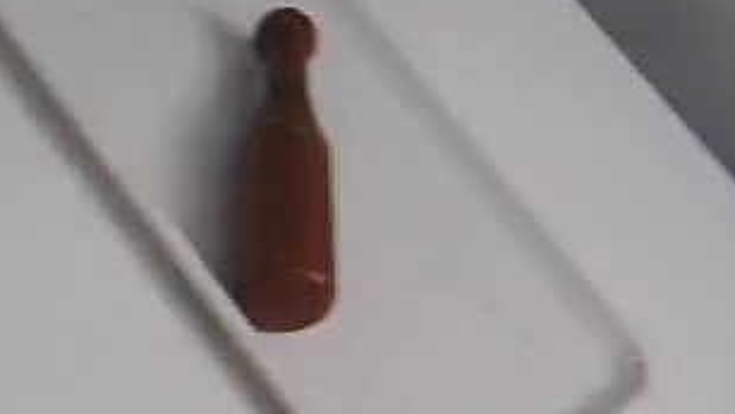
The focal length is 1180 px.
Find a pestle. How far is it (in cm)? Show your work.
Pixel: (283, 202)
Endpoints: (235, 172), (331, 169)
Size in pixels = sqrt((331 - 235)^2 + (172 - 169)^2) = 96 px
True size ≈ 3.1 cm
Distance from the camera = focal length * true size / size in pixels = 1180 * 3.1 / 96 = 38.1 cm
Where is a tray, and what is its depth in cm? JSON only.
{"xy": [525, 396], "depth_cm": 43.3}
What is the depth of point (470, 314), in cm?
44.3
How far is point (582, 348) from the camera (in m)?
0.477
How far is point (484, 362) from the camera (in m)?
0.430
